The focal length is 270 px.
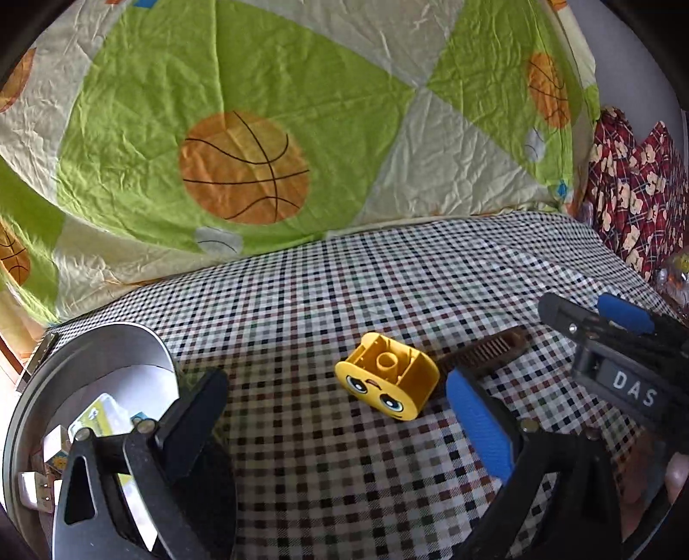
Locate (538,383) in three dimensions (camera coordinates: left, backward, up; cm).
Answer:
(-16.0, -15.5, -7.0)

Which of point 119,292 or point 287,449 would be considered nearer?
point 287,449

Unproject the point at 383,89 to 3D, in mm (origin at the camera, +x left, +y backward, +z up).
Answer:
(-59, -251, 255)

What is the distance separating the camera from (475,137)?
12.03 inches

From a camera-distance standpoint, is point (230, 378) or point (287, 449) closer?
point (287, 449)

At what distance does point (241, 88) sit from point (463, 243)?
1.137 feet

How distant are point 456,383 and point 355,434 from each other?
9.0cm

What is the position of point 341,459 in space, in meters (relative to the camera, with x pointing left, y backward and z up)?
(-0.003, -0.144, -0.105)

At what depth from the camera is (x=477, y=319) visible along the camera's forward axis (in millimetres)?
219

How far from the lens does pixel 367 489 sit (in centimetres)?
12.5

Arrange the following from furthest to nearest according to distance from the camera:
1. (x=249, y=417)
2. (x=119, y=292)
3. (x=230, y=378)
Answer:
(x=119, y=292) > (x=230, y=378) > (x=249, y=417)

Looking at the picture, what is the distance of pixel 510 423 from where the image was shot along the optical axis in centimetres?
6.3

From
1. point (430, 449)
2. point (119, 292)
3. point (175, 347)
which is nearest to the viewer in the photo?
point (430, 449)

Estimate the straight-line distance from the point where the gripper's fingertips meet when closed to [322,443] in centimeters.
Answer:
6.9

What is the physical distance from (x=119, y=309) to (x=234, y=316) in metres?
0.244

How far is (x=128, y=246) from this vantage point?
300 mm

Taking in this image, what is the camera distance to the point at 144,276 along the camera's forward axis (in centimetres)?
34.1

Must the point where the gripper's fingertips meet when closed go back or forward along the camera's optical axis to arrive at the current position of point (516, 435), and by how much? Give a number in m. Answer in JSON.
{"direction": "back", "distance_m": 0.073}

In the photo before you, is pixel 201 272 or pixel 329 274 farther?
pixel 201 272

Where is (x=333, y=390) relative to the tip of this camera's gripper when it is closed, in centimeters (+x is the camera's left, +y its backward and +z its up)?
(0.2, -5.8, -3.7)

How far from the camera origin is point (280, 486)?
5.17 inches

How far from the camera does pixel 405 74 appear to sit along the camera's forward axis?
241 mm

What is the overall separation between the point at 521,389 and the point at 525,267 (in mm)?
190

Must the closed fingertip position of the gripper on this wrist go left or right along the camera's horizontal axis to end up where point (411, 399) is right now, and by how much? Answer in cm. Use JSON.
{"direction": "right", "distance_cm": 4.2}

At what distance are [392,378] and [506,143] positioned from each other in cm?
42.3

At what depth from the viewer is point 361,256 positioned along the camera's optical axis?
0.331 metres

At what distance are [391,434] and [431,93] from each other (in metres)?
0.387
